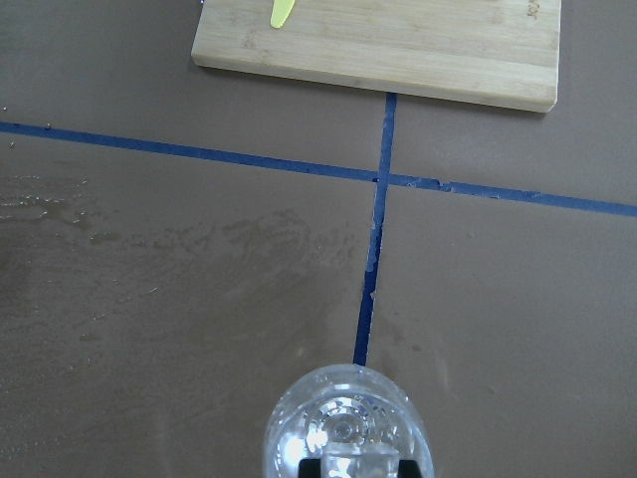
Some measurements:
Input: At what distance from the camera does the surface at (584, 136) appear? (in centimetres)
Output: 41.3 centimetres
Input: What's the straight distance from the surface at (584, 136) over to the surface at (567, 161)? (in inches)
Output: 1.2 inches
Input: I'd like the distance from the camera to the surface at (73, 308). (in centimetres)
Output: 38.6 centimetres
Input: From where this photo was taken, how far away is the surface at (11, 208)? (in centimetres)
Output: 40.7 centimetres
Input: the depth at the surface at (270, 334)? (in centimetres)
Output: 37.7 centimetres
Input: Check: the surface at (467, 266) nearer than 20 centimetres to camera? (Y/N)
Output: N
